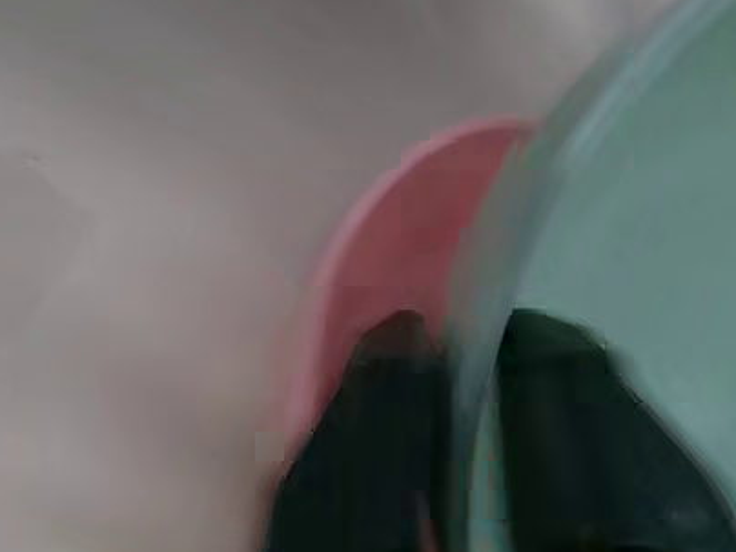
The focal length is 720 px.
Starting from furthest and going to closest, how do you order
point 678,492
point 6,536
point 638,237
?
point 6,536
point 638,237
point 678,492

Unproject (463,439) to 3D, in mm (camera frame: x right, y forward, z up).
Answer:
(10, 77, -18)

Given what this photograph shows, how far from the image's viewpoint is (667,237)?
0.369 ft

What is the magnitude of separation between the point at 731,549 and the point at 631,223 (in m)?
0.06

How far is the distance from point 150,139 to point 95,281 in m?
0.04

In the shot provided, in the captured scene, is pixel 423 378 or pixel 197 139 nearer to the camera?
pixel 423 378

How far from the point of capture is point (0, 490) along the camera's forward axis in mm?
151

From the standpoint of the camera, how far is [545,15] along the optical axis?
0.27 meters

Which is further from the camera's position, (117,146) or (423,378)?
(117,146)

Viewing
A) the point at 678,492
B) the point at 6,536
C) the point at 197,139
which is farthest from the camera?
the point at 197,139

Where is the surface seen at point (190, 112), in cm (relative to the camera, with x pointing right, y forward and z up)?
(-4.6, 18.7, 4.3)

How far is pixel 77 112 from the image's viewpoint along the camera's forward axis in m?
0.17

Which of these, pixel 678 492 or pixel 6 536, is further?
pixel 6 536

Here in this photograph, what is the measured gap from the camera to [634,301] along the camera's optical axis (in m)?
0.11

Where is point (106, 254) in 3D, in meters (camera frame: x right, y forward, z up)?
(-0.061, 0.170, 0.005)

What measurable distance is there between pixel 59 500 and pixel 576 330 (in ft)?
0.42

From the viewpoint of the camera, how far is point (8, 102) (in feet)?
0.54

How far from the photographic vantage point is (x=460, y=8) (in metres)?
0.25

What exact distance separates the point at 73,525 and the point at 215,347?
5.0cm

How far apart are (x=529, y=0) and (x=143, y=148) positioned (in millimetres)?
168

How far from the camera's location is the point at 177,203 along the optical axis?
181mm

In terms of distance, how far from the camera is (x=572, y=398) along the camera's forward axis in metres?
0.07
